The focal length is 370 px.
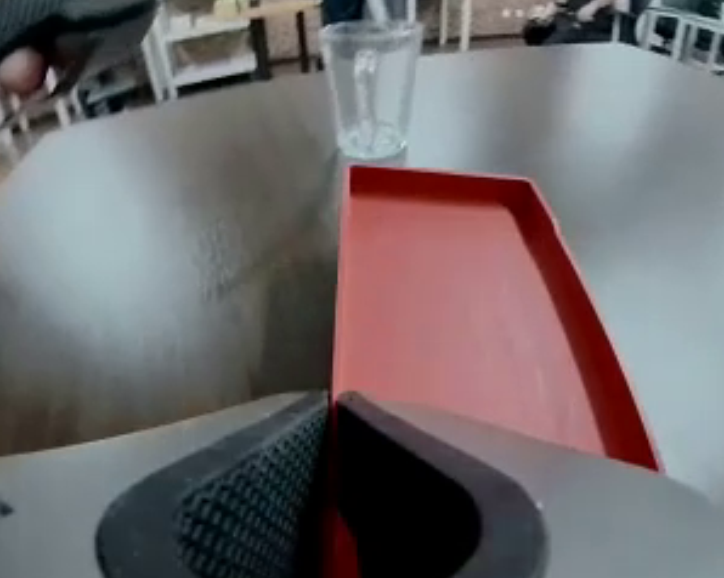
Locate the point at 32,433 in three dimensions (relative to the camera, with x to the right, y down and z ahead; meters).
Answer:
(-0.161, 0.081, 0.144)

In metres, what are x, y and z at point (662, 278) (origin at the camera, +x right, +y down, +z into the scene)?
(0.188, 0.001, 0.199)

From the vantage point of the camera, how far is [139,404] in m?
0.161

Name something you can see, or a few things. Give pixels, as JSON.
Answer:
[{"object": "clear glass mug", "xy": [370, 91]}, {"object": "red tray", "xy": [460, 302]}]

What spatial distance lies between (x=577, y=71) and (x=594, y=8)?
2.725 metres

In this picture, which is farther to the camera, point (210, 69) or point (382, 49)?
point (210, 69)

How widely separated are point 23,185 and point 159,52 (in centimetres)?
396.2

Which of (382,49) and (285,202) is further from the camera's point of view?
(285,202)

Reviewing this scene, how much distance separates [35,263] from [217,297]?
172 mm

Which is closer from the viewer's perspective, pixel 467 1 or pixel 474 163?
pixel 474 163

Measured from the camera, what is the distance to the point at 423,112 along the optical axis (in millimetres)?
386

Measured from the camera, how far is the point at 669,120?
1.183ft

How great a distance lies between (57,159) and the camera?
0.362 meters

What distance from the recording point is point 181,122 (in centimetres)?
40.2

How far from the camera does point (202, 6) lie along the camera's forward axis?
298.2cm

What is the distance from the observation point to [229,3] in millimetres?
2115

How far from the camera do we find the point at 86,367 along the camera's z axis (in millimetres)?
174

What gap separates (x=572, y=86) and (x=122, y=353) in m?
0.609
